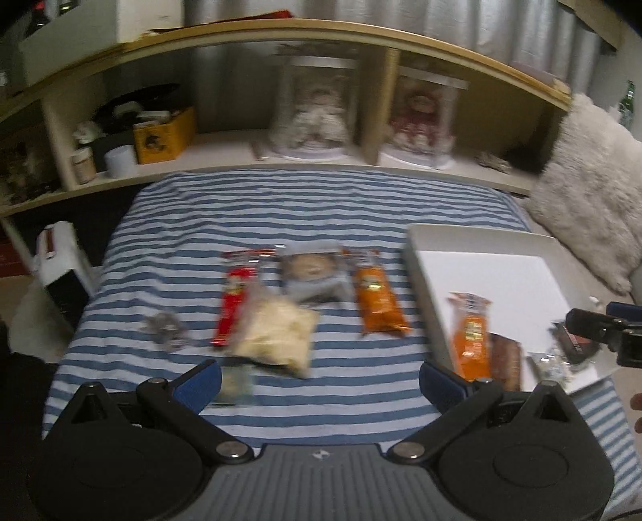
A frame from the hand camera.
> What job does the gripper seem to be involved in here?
It seems to be moving packaged items between the striped cloth and the white box.
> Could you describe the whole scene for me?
Several packaged items lie on a blue and white striped cloth, and a shallow white box on the right holds a few more. Behind them is a curved wooden shelf with dolls in clear cases and other odds and ends. Dark gripper parts fill the bottom of the view.
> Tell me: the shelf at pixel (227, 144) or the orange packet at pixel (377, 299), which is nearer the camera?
The orange packet.
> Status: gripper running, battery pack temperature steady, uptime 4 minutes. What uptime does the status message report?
The reported uptime is 4 minutes.
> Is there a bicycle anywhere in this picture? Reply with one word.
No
